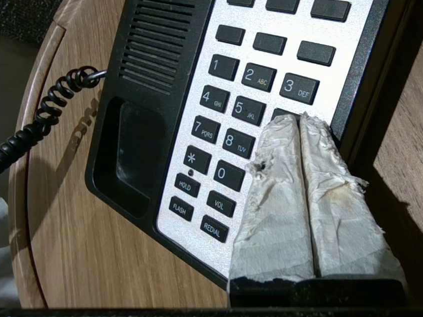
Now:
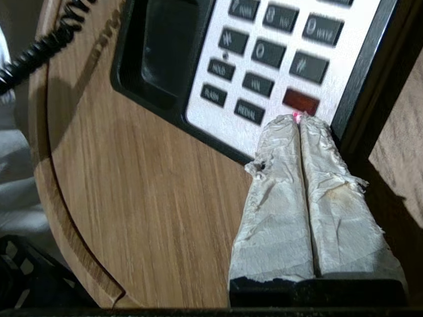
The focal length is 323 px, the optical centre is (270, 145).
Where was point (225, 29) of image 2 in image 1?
[189, 147]
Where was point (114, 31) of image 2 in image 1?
[93, 120]
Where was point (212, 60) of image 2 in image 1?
[178, 176]
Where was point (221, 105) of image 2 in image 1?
[189, 219]
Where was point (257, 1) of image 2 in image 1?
[217, 124]
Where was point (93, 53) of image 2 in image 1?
[72, 139]
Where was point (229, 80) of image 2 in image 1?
[195, 196]
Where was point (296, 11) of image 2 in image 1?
[252, 138]
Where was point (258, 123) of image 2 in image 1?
[222, 240]
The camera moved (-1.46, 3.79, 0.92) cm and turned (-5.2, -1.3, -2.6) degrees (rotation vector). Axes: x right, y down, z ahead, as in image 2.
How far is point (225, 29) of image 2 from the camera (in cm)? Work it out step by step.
Match in image 1: (189, 147)
Lens distortion: small
Without the rotation = (189, 147) rotated by (5.2, 1.3, 2.6) degrees = (197, 114)
Parallax in y = 114 - 29 = 85 px
Pixels from centre = 114 - 145 = -31 px
Depth = (focal length * move down - pixels from centre * move ahead) / parallax = (323 * 3.79 - (-31) * 0.92) / 85 = (1224.17 - (-28.52)) / 85 = 1252.69 / 85 = 14.7 cm
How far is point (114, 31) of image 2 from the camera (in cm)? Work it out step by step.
Match in image 1: (93, 120)
Lens distortion: small
Without the rotation = (93, 120) rotated by (5.2, 1.3, 2.6) degrees = (102, 83)
Parallax in y = 83 - 31 = 52 px
Pixels from centre = 83 - 145 = -62 px
Depth = (focal length * move down - pixels from centre * move ahead) / parallax = (323 * 3.79 - (-62) * 0.92) / 52 = (1224.17 - (-57.04)) / 52 = 1281.21 / 52 = 24.6 cm
